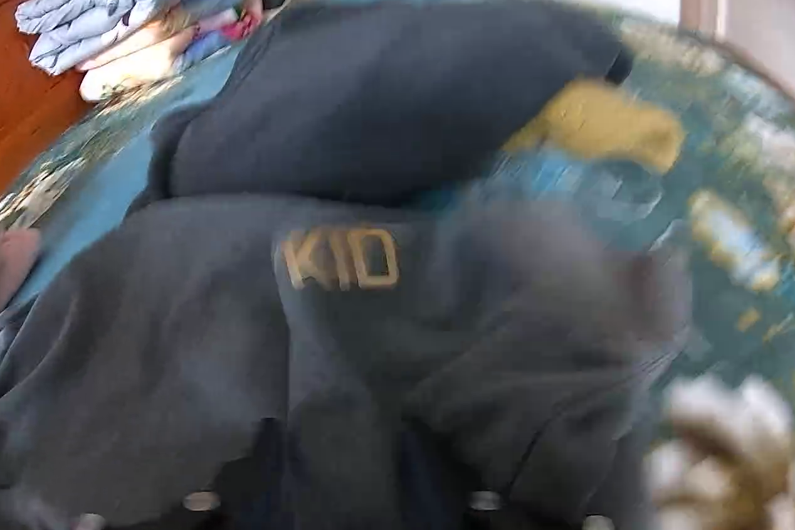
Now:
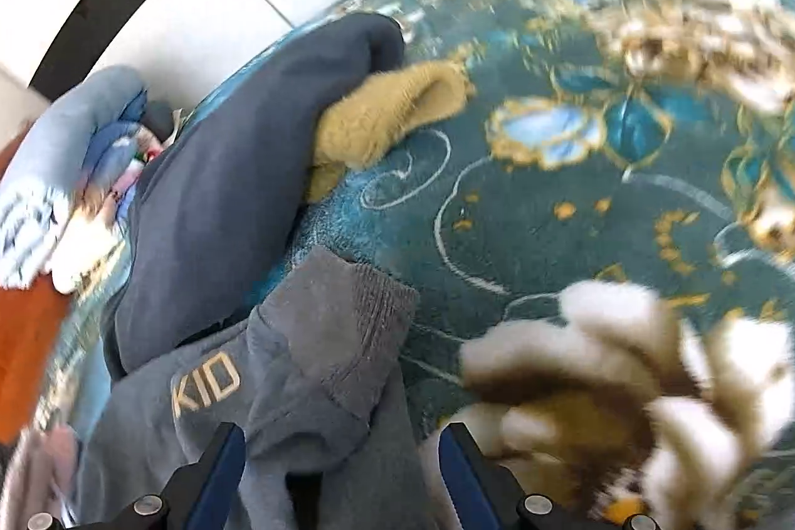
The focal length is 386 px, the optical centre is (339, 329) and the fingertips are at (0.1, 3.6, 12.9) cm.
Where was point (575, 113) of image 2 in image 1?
[759, 244]
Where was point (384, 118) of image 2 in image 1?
[627, 133]
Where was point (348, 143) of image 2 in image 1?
[577, 128]
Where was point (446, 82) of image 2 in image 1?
[671, 138]
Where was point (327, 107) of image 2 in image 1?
[573, 82]
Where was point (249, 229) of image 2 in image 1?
[447, 134]
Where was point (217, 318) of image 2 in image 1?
[345, 189]
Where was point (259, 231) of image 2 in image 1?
[457, 143]
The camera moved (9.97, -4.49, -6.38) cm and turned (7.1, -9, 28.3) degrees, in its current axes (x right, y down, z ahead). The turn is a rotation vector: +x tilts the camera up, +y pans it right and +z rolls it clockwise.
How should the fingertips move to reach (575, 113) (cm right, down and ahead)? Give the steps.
Match in image 1: (759, 244)
Lens distortion: too large to triangulate
Depth ≈ 16.4 cm
Right of the camera ≈ 13.6 cm
Down from the camera ≈ -12.4 cm
Offset = (right, down, depth) − fingertips = (13.6, -12.4, 16.4) − (0.1, 3.6, 12.9) = (13.5, -16.0, 3.5) cm
Between the fingers? no
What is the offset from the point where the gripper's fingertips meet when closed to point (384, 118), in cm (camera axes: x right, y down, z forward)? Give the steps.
Match in image 1: (627, 133)
Lens distortion: too large to triangulate
Depth ≈ 23.7 cm
Right of the camera ≈ 3.1 cm
Down from the camera ≈ -14.6 cm
Offset = (right, down, depth) − fingertips = (3.1, -14.6, 23.7) − (0.1, 3.6, 12.9) = (3.0, -18.2, 10.8) cm
Between the fingers? no
